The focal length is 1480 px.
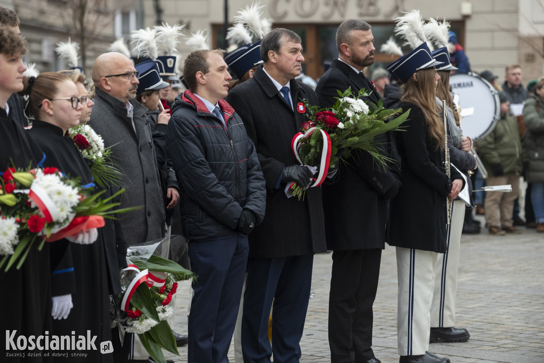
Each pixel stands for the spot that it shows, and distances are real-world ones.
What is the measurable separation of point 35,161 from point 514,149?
1738 centimetres

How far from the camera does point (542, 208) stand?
78.7ft

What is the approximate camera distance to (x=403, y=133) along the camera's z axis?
34.9 feet

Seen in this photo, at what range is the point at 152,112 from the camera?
11.9 m

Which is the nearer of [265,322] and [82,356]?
[82,356]

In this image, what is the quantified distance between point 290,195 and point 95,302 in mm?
2364

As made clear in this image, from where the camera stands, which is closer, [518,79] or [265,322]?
[265,322]

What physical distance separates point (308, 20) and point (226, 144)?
37844 mm

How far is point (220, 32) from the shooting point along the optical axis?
1895 inches

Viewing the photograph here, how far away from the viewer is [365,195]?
10.4m

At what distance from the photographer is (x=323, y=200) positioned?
1065 centimetres

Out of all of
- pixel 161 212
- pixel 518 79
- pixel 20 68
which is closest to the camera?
pixel 20 68

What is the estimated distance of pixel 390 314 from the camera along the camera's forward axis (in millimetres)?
13663

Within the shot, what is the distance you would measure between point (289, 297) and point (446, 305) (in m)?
2.30

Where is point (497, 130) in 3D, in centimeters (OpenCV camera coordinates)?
(362, -82, 2374)

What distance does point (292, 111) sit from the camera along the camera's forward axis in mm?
10097

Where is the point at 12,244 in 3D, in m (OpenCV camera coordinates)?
(-1.15, 0.28, 6.55)

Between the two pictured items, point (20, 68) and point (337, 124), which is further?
point (337, 124)

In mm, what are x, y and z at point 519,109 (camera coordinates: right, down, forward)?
(4212, -1219, 25115)

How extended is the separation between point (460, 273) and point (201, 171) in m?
9.08

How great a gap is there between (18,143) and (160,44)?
848 cm

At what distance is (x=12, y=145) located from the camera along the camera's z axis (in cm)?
699

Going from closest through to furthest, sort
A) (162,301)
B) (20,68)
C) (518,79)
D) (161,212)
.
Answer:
1. (20,68)
2. (162,301)
3. (161,212)
4. (518,79)
